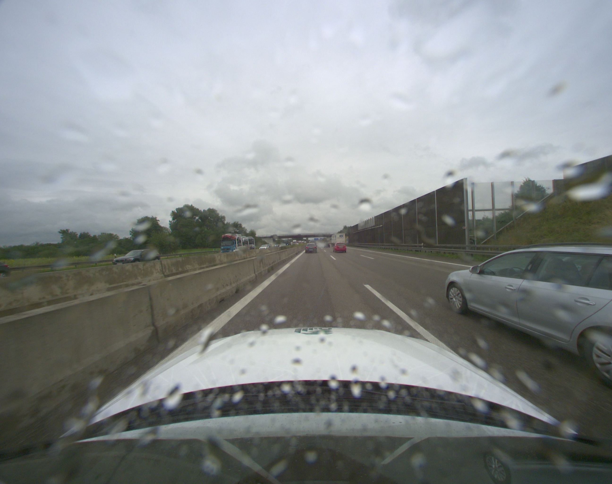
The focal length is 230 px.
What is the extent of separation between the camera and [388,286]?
25.1 feet

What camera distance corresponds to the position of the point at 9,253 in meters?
77.9

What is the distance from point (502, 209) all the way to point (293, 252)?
2207 centimetres

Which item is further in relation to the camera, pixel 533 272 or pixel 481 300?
pixel 481 300

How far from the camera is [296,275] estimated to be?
10726 millimetres

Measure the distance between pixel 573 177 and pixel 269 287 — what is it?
31.3 metres

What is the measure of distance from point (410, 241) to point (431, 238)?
6.27 metres

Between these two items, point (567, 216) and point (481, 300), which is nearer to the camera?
point (481, 300)

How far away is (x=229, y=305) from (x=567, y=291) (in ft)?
19.4

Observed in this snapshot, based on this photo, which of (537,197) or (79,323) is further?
(537,197)

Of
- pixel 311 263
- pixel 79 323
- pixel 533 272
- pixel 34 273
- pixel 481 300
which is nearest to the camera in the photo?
pixel 79 323

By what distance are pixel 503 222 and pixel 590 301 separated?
2599 centimetres

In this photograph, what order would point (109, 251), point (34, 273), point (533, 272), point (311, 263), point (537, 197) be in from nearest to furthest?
point (533, 272) < point (34, 273) < point (311, 263) < point (537, 197) < point (109, 251)

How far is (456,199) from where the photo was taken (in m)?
22.3

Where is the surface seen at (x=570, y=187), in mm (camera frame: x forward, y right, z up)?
(22324, 25394, 5141)

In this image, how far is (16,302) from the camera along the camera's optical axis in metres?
4.96

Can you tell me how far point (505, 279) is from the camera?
3644 millimetres

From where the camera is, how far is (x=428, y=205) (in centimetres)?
2780

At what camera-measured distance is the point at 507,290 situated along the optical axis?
3.57 metres

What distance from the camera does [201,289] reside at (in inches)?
201

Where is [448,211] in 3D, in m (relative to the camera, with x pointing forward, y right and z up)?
(23.87, 14.37, 3.04)

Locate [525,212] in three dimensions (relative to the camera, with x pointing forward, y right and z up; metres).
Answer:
(22.82, 21.42, 2.76)

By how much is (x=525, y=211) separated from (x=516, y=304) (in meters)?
27.7
